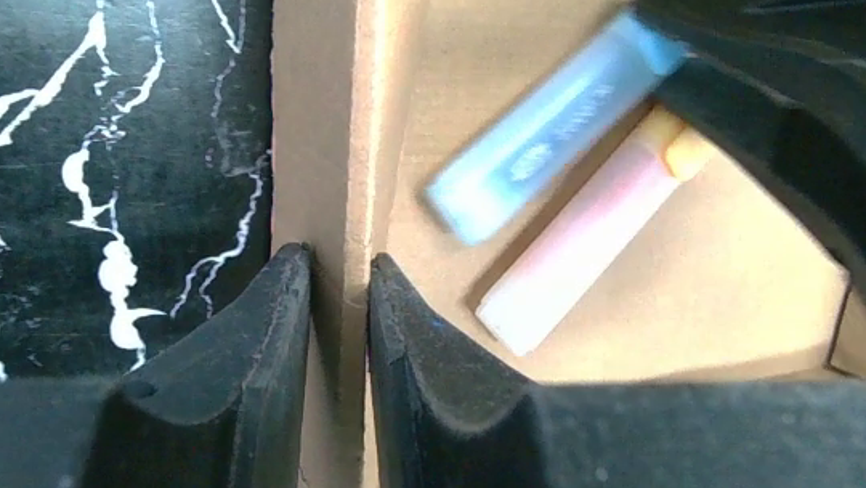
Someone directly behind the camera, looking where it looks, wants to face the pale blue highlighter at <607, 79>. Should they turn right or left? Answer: Right.
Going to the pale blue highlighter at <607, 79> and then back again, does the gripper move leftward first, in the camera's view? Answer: No.
